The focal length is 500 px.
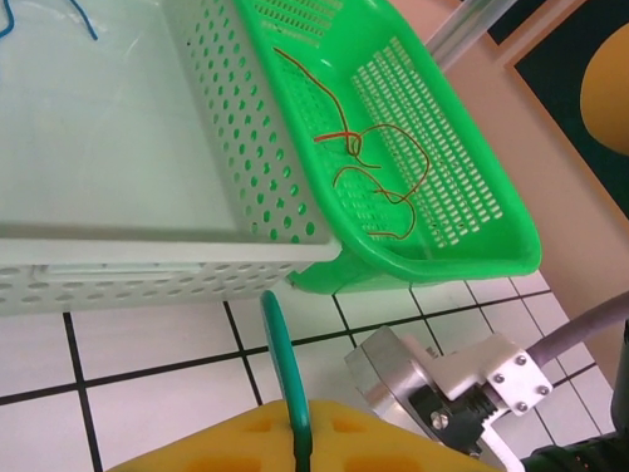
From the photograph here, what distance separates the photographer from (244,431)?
3.02 inches

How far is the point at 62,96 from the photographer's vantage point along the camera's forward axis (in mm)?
333

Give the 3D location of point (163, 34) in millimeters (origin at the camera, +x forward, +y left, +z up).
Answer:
(439, 135, 180)

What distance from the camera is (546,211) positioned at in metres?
0.718

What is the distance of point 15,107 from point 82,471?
222 mm

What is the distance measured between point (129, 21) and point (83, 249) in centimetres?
30.3

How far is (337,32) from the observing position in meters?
0.576

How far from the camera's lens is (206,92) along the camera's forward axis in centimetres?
39.8

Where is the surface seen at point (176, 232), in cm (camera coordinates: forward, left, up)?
(32.8, 9.2, 0.2)

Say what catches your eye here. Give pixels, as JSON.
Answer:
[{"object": "teal cable", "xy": [279, 339]}]

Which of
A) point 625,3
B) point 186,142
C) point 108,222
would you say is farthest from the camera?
point 625,3

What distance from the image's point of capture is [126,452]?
9.35 inches

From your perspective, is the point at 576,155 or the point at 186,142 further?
the point at 576,155

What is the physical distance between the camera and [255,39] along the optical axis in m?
0.345

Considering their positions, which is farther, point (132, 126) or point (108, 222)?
point (132, 126)

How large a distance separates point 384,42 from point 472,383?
1.574 ft

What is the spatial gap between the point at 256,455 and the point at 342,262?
252 mm

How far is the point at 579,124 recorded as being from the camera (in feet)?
2.266
